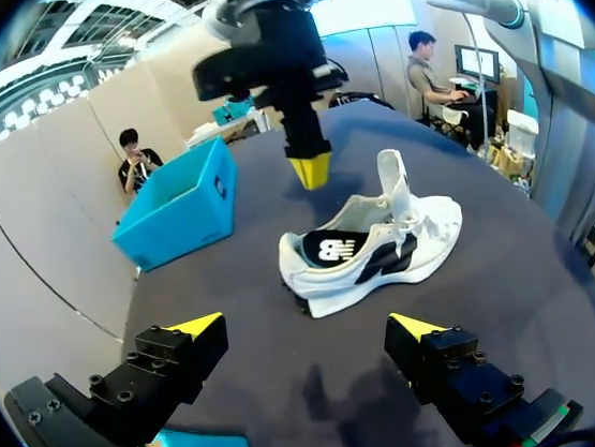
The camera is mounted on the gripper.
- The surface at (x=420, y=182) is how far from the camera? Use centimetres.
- The surface at (x=420, y=182) sits about 42.7 centimetres away.
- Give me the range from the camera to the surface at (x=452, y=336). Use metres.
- The surface at (x=452, y=336) sits about 0.058 metres away.
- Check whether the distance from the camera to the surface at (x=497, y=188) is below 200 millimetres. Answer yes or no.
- No.
